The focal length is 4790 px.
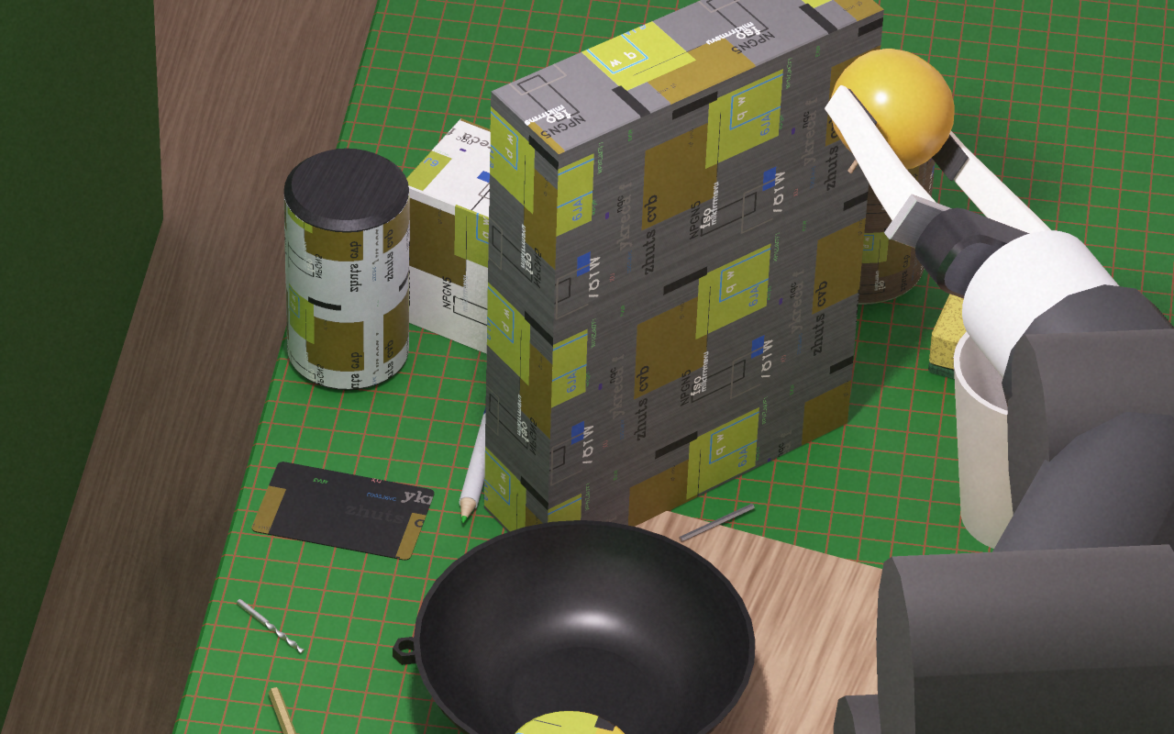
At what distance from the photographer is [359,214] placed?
8.219ft

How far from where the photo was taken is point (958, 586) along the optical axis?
6.338 ft

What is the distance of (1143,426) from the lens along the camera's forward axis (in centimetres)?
206.2

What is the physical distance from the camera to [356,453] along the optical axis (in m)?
2.549

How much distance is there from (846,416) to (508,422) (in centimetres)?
21.3

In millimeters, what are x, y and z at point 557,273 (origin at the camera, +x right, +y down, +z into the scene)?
(-15, -46, 2347)

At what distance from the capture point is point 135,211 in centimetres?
348.5

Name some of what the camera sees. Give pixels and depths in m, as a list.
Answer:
- box [671, 260]: 2.397 m
- card [343, 510]: 2.516 m

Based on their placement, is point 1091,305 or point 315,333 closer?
point 1091,305

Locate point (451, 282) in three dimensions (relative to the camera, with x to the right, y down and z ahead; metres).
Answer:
(-0.073, -0.046, 2.587)

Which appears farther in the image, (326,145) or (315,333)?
(326,145)

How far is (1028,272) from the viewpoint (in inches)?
85.44

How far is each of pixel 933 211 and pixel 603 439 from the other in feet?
1.026

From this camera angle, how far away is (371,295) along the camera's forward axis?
2.536 metres

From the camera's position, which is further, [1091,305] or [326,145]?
[326,145]

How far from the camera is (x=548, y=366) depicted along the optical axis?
2392 millimetres

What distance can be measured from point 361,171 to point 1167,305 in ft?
1.515
